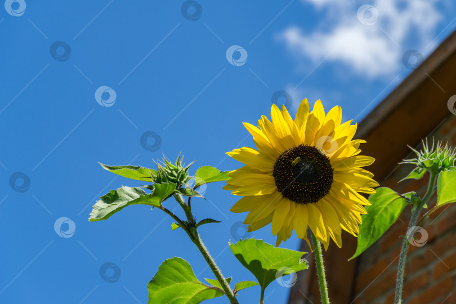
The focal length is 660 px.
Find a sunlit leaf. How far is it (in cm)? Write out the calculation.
Pixel: (379, 217)
Edges: (351, 259), (395, 192)
Size in pixels = sqrt((395 - 351)**2 + (259 - 192)**2) = 80 px
True size ~ 9.2 cm
Depth = focal length * true size / size in pixels = 660 * 9.2 / 80 = 75.9 cm
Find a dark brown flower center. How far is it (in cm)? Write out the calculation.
Pixel: (303, 174)
Edges: (275, 161), (330, 187)
Size in pixels = sqrt((330 - 275)**2 + (187 - 161)**2) = 61 px
True size ~ 7.1 cm
Depth = focal length * true size / size in pixels = 660 * 7.1 / 61 = 76.8 cm
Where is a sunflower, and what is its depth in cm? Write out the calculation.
Pixel: (302, 175)
Edges: (228, 152), (374, 192)
Size in pixels = sqrt((374 - 228)**2 + (192 - 152)**2) = 151 px
True size ~ 17.5 cm
Depth = focal length * true size / size in pixels = 660 * 17.5 / 151 = 76.5 cm
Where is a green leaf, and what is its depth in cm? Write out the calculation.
Pixel: (267, 260)
Edges: (231, 250), (306, 268)
Size in pixels = sqrt((306 - 231)**2 + (268 - 250)**2) = 77 px
True size ~ 8.0 cm
Depth = focal length * true size / size in pixels = 660 * 8.0 / 77 = 68.6 cm
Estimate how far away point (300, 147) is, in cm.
77.8
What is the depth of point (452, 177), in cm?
70.2
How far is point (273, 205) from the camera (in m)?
0.766
